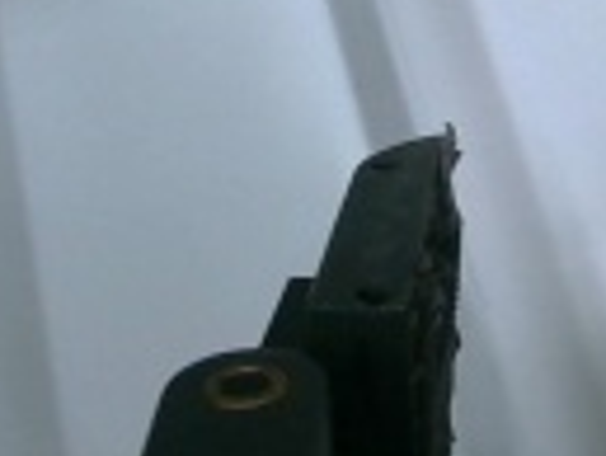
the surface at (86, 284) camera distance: 16.0 cm
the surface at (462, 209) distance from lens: 15.1 cm
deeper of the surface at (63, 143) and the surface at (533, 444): the surface at (63, 143)
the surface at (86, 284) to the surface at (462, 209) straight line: 5.7 cm
